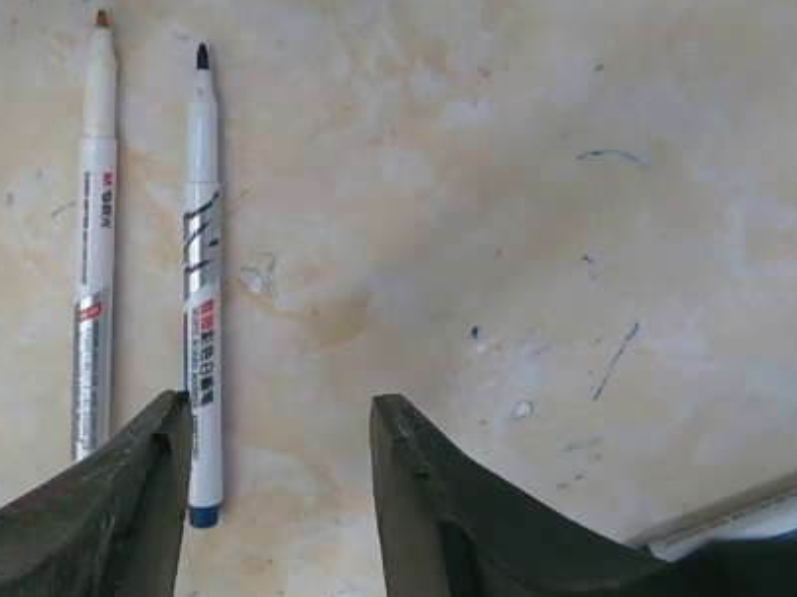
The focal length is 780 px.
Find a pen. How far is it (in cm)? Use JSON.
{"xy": [200, 227], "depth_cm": 20.8}
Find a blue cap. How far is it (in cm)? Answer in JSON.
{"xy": [214, 509], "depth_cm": 22.4}
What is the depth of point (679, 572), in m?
0.040
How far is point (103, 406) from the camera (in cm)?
22.4
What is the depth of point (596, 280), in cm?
20.8
